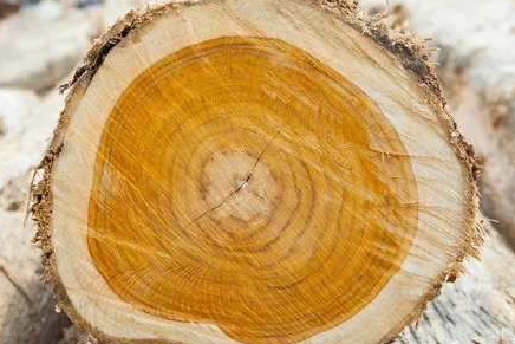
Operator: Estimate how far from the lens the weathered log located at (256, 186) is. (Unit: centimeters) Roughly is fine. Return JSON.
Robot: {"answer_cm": 42}
